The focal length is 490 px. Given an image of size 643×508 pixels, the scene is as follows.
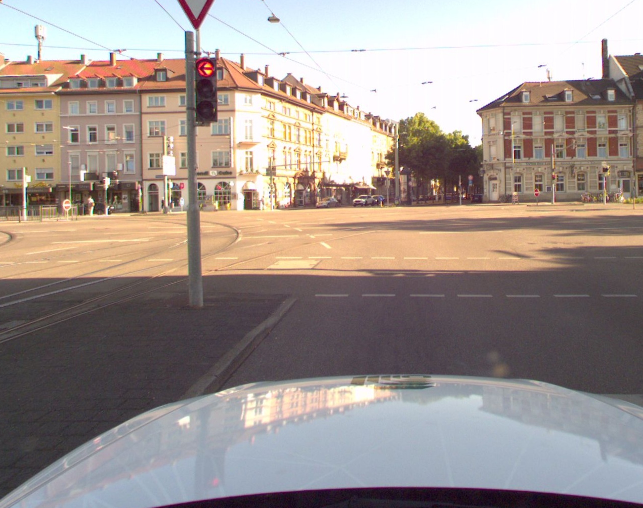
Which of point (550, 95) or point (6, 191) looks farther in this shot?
point (6, 191)

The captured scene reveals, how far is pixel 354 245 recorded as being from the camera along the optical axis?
13.3 meters

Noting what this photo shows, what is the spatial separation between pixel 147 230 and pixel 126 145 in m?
44.1

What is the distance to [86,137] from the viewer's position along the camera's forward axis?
61.4 m

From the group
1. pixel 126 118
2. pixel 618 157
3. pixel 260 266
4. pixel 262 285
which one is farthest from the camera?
pixel 126 118

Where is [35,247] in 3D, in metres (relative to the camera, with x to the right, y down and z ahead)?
(-8.24, -0.30, 15.76)

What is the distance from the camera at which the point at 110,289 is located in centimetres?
816

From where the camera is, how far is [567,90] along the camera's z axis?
52.3 metres

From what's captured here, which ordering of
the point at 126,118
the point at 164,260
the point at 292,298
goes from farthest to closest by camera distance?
the point at 126,118, the point at 164,260, the point at 292,298

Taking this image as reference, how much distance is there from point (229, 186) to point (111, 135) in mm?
16654

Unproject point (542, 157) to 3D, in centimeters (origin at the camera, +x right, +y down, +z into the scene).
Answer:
(2598, -1103, 5379)

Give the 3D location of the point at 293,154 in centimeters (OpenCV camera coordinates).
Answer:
(-351, -1372, 6794)

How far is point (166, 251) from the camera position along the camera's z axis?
43.3 ft

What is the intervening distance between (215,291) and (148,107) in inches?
2293

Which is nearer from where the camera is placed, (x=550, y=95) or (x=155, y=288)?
(x=155, y=288)

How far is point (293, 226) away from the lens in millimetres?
21050

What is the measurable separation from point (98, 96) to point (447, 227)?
181 ft

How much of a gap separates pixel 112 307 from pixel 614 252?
10380 millimetres

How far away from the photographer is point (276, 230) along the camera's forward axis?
62.2 feet

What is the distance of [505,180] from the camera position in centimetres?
5445

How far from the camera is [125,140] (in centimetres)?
6096

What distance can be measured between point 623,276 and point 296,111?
209 ft
